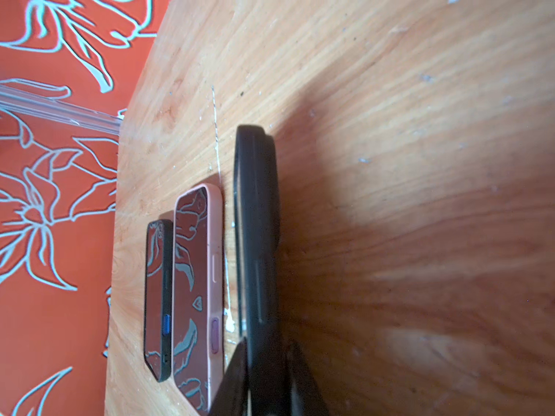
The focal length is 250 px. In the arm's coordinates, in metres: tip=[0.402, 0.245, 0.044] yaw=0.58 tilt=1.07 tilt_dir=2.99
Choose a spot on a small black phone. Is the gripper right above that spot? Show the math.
Small black phone: pixel (269, 380)
Spot straight below the gripper: (310, 339)
Error right in the image ≈ 0.020 m, ignoring height (the point only appears left of the landing spot because of the viewpoint)
Error up in the image ≈ 0.001 m
Image right, in the arm's axes = (cos(yaw), sin(yaw)) = (cos(0.58), sin(0.58)) = (0.836, 0.548)
Image up, in the arm's axes = (-sin(yaw), cos(yaw)) = (-0.548, 0.836)
Move = error right × image right + error up × image up = 0.020 × (0.836, 0.548) + 0.001 × (-0.548, 0.836) = (0.016, 0.012) m
New position = tip + move = (0.402, 0.245) + (0.016, 0.012) = (0.418, 0.257) m
Distance to move = √(0.016² + 0.012²) = 0.02000 m
Lined up (within 0.02 m)? 0.02000 ≥ 0.02, so no
